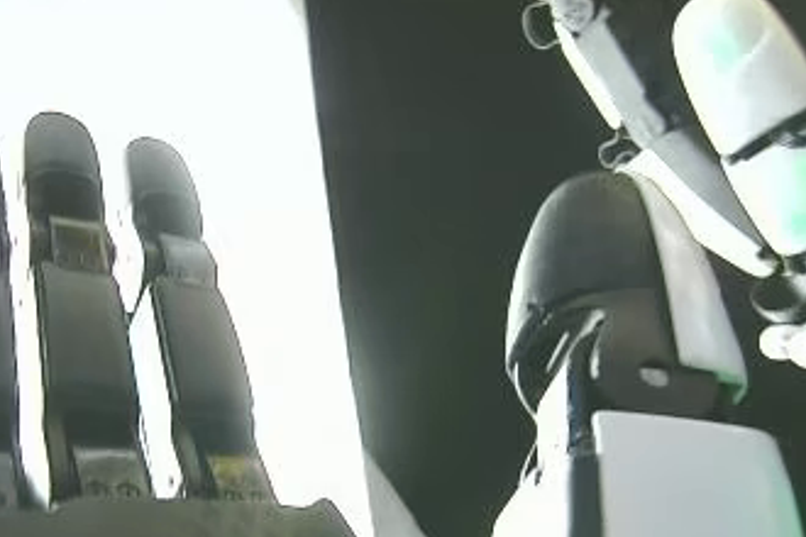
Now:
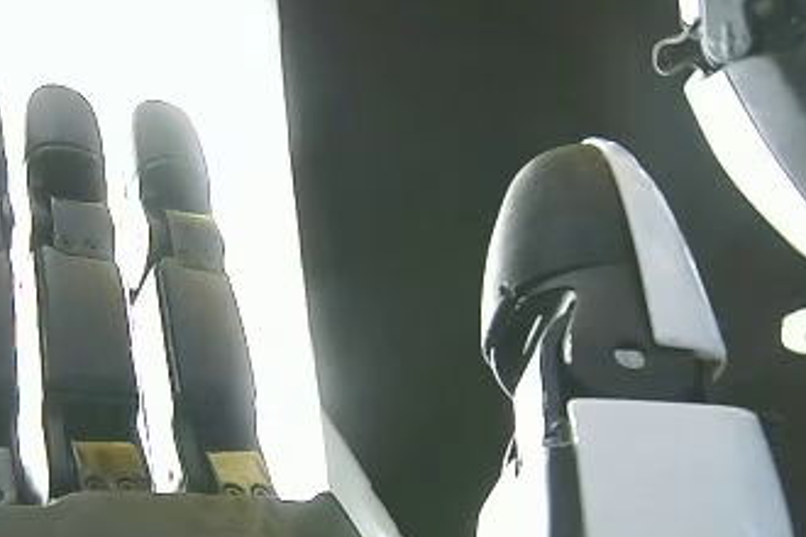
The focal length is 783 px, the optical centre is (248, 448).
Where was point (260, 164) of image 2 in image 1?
[297, 192]
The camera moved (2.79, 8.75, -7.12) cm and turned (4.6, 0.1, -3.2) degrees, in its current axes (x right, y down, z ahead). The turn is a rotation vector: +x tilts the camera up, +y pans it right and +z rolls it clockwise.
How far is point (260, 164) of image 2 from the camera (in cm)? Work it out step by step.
Same point in image 1: (297, 192)
Lens distortion: small
Corrected for the turn = (297, 192) rotated by (-4.6, -0.1, 3.2) degrees = (307, 263)
Disparity in y = 263 - 164 = 99 px
Pixels from centre = 263 - 448 = -185 px
Depth = (focal length * move down - pixels from centre * move ahead) / disparity = (783 * 8.75 - (-185) * (-7.12)) / 99 = (6851.25 - 1317.2) / 99 = 5534.05 / 99 = 55.9 cm
